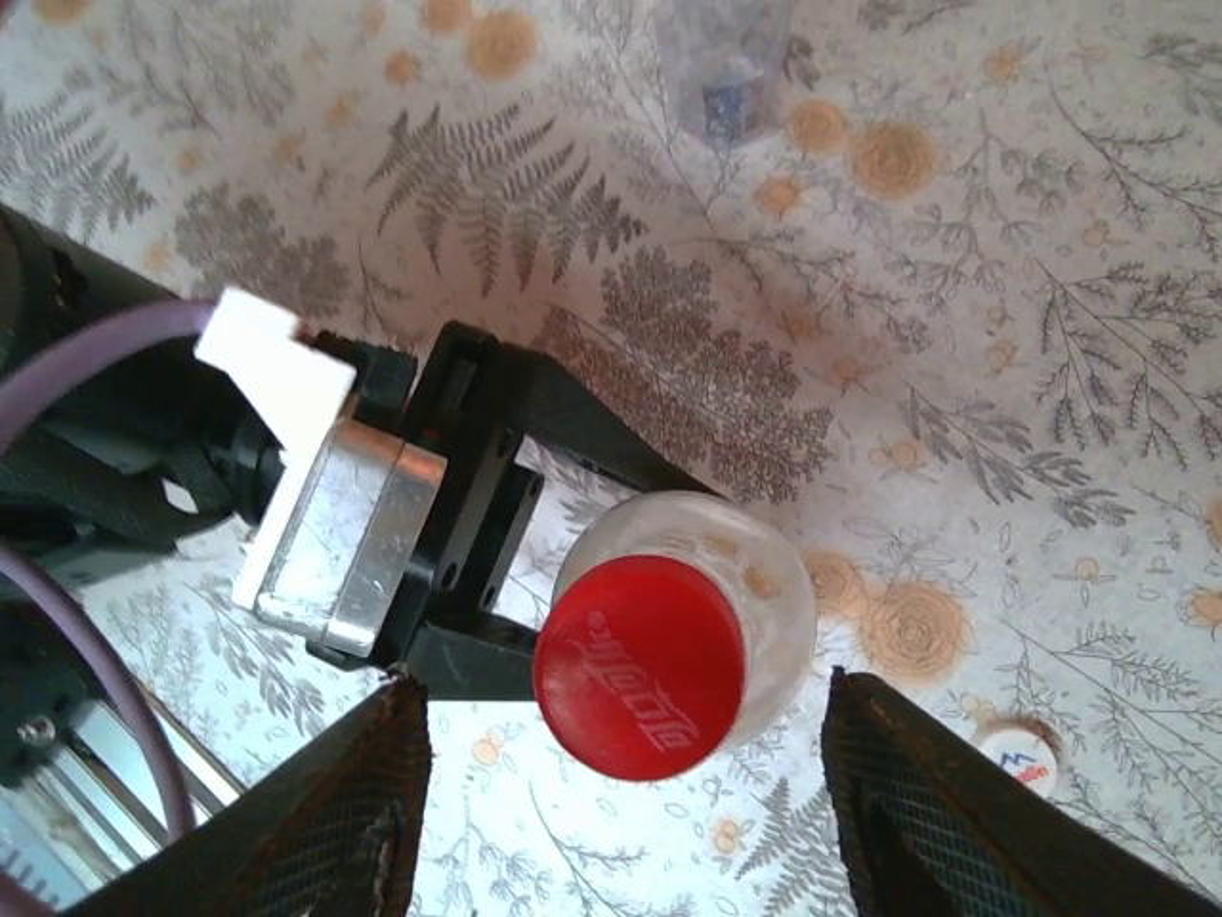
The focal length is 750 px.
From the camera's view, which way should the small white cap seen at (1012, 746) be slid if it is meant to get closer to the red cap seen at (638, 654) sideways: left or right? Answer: left
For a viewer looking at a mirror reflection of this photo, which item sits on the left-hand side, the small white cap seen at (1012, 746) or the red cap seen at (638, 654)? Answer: the small white cap
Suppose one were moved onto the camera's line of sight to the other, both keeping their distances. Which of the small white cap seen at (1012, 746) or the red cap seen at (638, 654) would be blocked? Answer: the small white cap
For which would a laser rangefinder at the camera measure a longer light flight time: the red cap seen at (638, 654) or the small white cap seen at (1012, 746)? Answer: the small white cap
